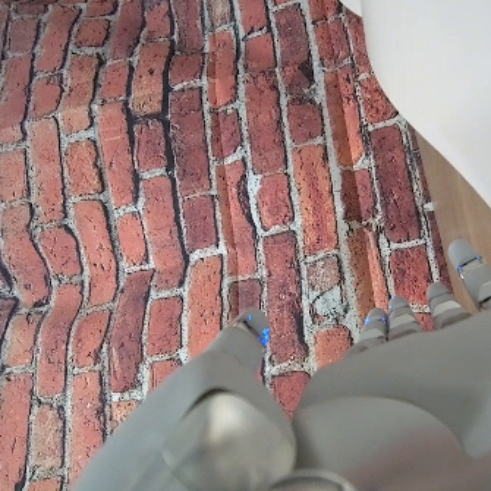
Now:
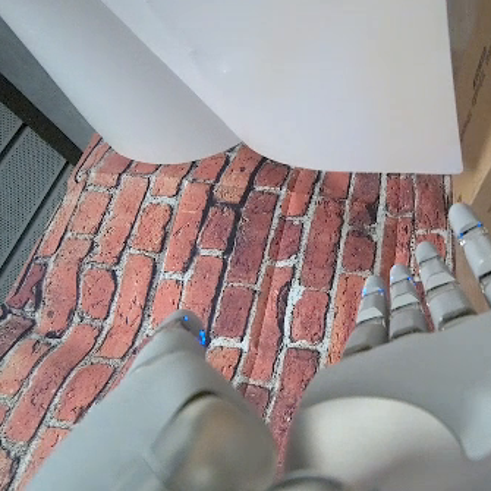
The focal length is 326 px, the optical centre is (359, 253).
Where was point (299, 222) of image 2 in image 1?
[233, 109]
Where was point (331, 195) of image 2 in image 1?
[258, 68]
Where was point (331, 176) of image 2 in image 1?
[252, 46]
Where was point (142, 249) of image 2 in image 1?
[84, 194]
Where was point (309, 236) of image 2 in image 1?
[249, 121]
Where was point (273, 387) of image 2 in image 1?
[261, 276]
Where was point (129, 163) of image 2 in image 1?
[25, 108]
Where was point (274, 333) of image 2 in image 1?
[246, 228]
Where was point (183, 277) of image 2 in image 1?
[137, 207]
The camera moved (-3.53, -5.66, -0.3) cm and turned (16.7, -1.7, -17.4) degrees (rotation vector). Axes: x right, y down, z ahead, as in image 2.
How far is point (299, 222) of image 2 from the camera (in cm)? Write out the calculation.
In image 1: (233, 109)
Lens distortion: small, but non-square pixels can throw off triangulation
Estimated depth ≈ 64.3 cm
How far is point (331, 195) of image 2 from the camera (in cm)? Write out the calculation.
In image 1: (258, 68)
Lens distortion: small, but non-square pixels can throw off triangulation
Estimated depth ≈ 68.6 cm
